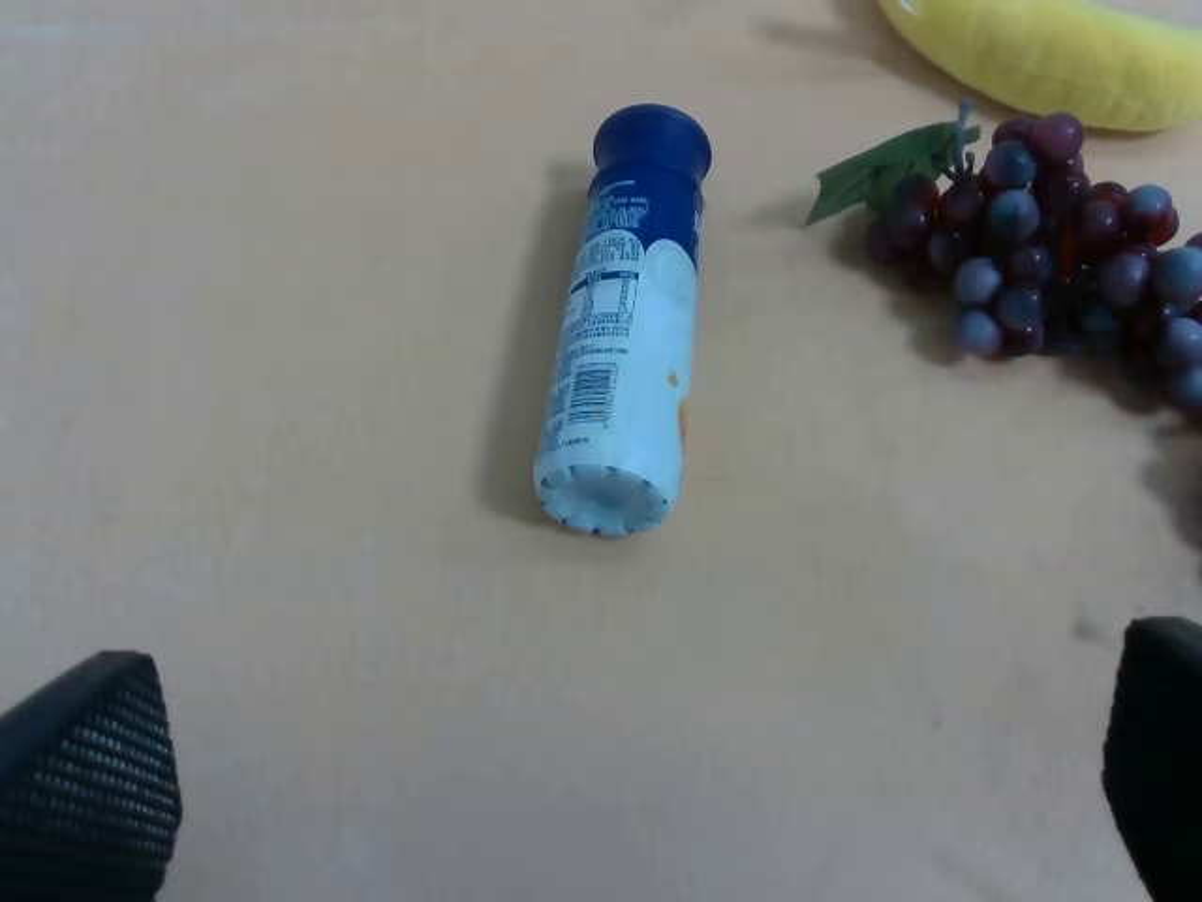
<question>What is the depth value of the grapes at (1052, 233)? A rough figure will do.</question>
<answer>The grapes at (1052, 233) appears at a camera distance of 43 centimeters.</answer>
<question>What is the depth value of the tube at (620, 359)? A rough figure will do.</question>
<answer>The tube at (620, 359) appears at a camera distance of 39 centimeters.</answer>
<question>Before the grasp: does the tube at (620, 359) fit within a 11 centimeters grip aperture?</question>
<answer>yep</answer>
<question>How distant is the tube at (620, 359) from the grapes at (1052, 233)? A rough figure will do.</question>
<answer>The distance from the grapes at (1052, 233) to the tube at (620, 359) is 18 centimeters.</answer>
